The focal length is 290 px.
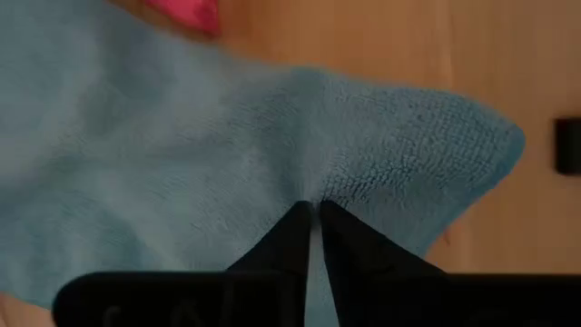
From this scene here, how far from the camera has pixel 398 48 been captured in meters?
0.135

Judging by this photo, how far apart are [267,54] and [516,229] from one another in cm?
14.6

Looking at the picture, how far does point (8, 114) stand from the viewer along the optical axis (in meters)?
0.157

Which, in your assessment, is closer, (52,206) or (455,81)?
(455,81)

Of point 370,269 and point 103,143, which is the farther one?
point 103,143

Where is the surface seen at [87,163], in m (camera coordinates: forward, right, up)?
(0.156, -0.110, 0.001)

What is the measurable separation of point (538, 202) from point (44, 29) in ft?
0.846

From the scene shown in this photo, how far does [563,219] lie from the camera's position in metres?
0.136

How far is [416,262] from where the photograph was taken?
0.203 feet

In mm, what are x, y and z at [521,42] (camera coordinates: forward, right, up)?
(128, 101, 55)

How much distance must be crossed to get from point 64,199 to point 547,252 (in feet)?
0.820

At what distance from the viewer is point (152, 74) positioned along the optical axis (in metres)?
0.148

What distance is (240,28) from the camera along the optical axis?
5.53 inches

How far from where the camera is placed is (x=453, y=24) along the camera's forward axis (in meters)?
0.131

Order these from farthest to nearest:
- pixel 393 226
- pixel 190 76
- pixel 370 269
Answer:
pixel 190 76 > pixel 393 226 > pixel 370 269

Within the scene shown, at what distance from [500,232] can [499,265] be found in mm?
17

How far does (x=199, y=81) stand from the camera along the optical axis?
0.143 metres

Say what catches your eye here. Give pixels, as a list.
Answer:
- small ridge [318,185]
